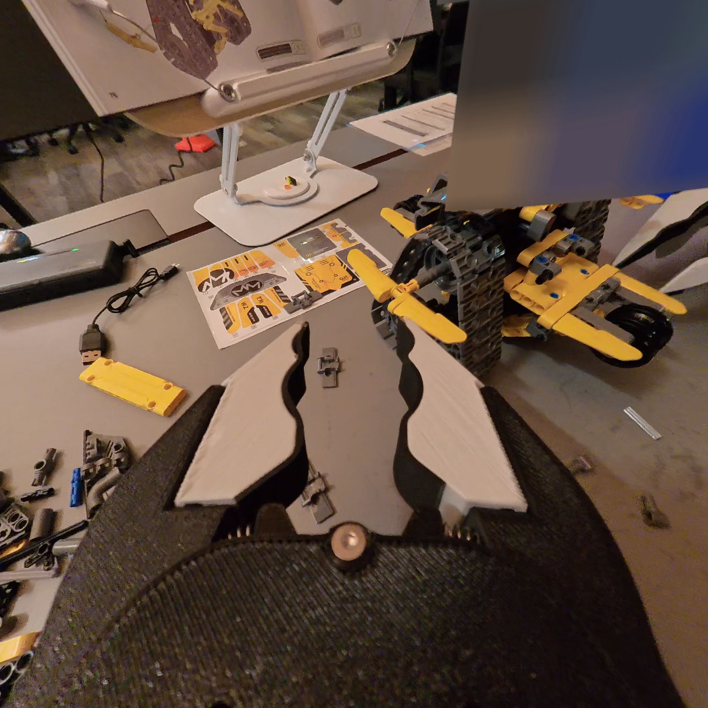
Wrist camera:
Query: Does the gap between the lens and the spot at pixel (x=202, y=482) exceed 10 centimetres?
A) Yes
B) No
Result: B) No
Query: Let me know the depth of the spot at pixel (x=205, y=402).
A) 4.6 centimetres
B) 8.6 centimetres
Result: B) 8.6 centimetres
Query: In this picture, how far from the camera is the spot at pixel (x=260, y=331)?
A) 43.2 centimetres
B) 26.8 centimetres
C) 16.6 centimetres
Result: B) 26.8 centimetres
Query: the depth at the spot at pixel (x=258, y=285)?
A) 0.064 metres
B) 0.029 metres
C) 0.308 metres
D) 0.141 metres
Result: C) 0.308 metres
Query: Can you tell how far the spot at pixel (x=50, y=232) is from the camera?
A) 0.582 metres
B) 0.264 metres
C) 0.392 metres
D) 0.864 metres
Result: C) 0.392 metres
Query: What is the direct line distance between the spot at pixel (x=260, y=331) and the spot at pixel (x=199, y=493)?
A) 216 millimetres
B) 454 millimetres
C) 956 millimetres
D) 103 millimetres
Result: A) 216 millimetres
